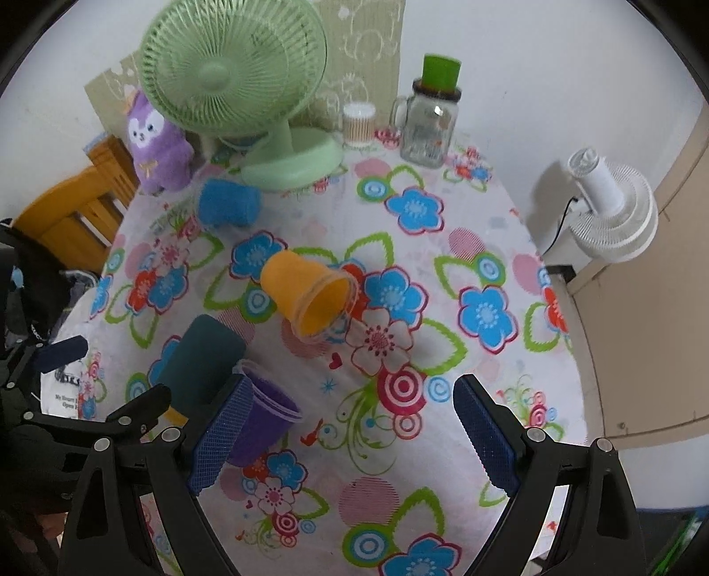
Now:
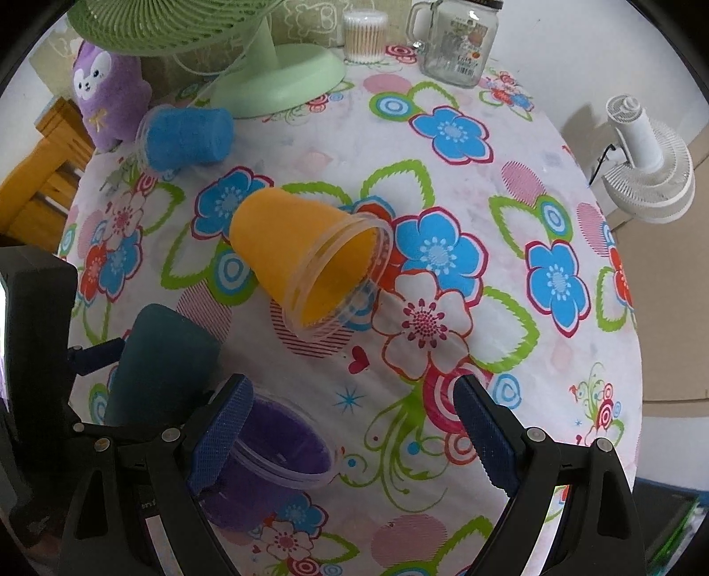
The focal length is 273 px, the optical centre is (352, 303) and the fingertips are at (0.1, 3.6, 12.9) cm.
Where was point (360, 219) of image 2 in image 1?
[336, 274]
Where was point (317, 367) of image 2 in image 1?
[308, 364]
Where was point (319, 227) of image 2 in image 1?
[314, 278]
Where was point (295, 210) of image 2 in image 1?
[301, 266]
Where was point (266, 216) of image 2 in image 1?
[284, 269]
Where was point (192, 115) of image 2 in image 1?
[232, 188]
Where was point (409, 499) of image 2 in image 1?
[367, 463]
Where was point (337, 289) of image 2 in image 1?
[324, 316]
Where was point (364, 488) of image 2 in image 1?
[335, 450]
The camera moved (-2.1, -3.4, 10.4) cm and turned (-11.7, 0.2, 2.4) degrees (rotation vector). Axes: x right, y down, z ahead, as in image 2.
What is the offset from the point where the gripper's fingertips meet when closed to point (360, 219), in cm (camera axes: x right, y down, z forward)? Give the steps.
In image 1: (336, 274)
Lens distortion: small
Corrected for the turn = (336, 274) rotated by (11.7, -0.2, -2.4) degrees = (332, 216)
Shift in x = 332 - 360 = -28 px
Pixels from centre = 332 - 352 = -20 px
Depth = (focal length * move right - pixels from centre * move ahead) / shift = (273 * (-2.1) - (-20) * 10.4) / (-28) = (-573.3 - (-208)) / (-28) = -365.3 / (-28) = 13.0 cm
Right of the camera = (x - centre x) * depth / focal length = (360 - 352) * 13.0 / 273 = 0.4 cm
Down from the camera = (y - centre y) * depth / focal length = (219 - 303) * 13.0 / 273 = -4.0 cm
Offset = (right, down, depth) - fingertips = (0.4, -4.0, 13.0) - (0.1, 3.6, 12.9) = (0.3, -7.6, 0.1) cm
Would closing now pinch that exact spot? no
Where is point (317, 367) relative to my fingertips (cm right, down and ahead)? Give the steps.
In image 1: (308, 364)
Lens distortion: small
Corrected for the turn = (308, 364) rotated by (11.7, -0.2, -2.4) degrees = (309, 309)
Shift in y = 309 - 367 = -58 px
Pixels from centre = 309 - 303 = 6 px
Depth = (focal length * move down - pixels from centre * move ahead) / shift = (273 * (-3.4) - 6 * 10.4) / (-58) = (-928.2 - 62.4) / (-58) = -990.6 / (-58) = 17.1 cm
Right of the camera = (x - centre x) * depth / focal length = (317 - 352) * 17.1 / 273 = -2.2 cm
Down from the camera = (y - centre y) * depth / focal length = (367 - 303) * 17.1 / 273 = 4.0 cm
Offset = (right, down, depth) - fingertips = (-2.2, 4.0, 17.1) - (0.1, 3.6, 12.9) = (-2.3, 0.4, 4.2) cm
Would closing now pinch that exact spot? no
